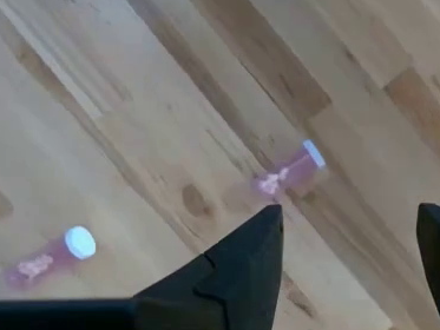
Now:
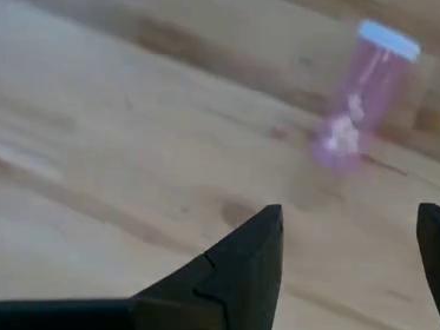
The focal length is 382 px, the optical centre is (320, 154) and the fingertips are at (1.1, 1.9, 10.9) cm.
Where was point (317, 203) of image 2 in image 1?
[238, 210]
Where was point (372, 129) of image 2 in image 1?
[285, 188]
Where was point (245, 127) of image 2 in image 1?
[224, 153]
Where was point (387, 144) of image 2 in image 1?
[288, 199]
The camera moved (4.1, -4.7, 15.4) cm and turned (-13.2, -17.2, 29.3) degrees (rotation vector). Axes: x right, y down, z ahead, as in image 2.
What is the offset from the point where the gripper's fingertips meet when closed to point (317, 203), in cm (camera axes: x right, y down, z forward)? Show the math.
In image 1: (238, 210)
Lens distortion: small
With the camera's turn undone = (238, 210) rotated by (13.2, 17.2, -29.3) degrees = (365, 128)
Parallax in y = 128 - 203 = -75 px
Pixels from centre = 128 - 154 = -26 px
Depth = (focal length * move down - pixels from centre * move ahead) / parallax = (382 * (-4.7) - (-26) * 15.4) / (-75) = (-1795.4 - (-400.4)) / (-75) = -1395 / (-75) = 18.6 cm
Right of the camera = (x - centre x) * depth / focal length = (317 - 320) * 18.6 / 382 = -0.1 cm
Down from the camera = (y - centre y) * depth / focal length = (203 - 154) * 18.6 / 382 = 2.4 cm
From the fingertips = (right, down, depth) - fingertips = (-0.1, 2.4, 18.6) - (1.1, 1.9, 10.9) = (-1.2, 0.5, 7.7) cm
Between the fingers? no
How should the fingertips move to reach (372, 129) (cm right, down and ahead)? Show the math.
In image 1: (285, 188)
Lens distortion: small
With the camera's turn undone = (285, 188) rotated by (13.2, 17.2, -29.3) degrees = (396, 86)
Parallax in y = 86 - 129 = -43 px
Pixels from centre = 86 - 154 = -68 px
Depth = (focal length * move down - pixels from centre * move ahead) / parallax = (382 * (-4.7) - (-68) * 15.4) / (-43) = (-1795.4 - (-1047.2)) / (-43) = -748.2 / (-43) = 17.4 cm
Right of the camera = (x - centre x) * depth / focal length = (372 - 320) * 17.4 / 382 = 2.4 cm
Down from the camera = (y - centre y) * depth / focal length = (129 - 154) * 17.4 / 382 = -1.1 cm
From the fingertips = (right, down, depth) - fingertips = (2.4, -1.1, 17.4) - (1.1, 1.9, 10.9) = (1.3, -3.0, 6.5) cm
Between the fingers? no
